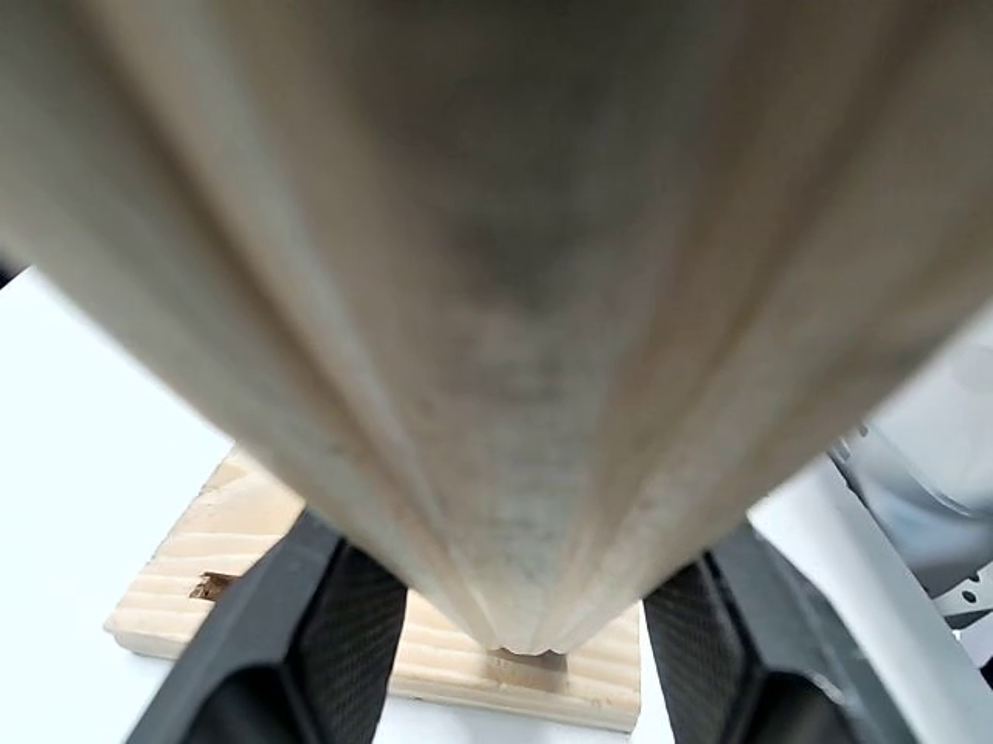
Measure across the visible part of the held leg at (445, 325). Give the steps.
Actual size ≈ 8.0 cm
Edge pixels: (101, 325), (964, 325)
Size in the image = 964 - 101 = 863 px
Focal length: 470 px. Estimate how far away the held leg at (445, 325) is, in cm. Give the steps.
Distance = focal length × actual size / size in the image = 470 × 8.0 / 863 = 4.4 cm
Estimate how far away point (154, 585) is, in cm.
18.3
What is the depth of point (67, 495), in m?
0.275
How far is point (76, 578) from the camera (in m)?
0.241
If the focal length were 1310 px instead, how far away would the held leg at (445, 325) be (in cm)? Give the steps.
Distance = focal length × actual size / size in the image = 1310 × 8.0 / 863 = 12.1 cm
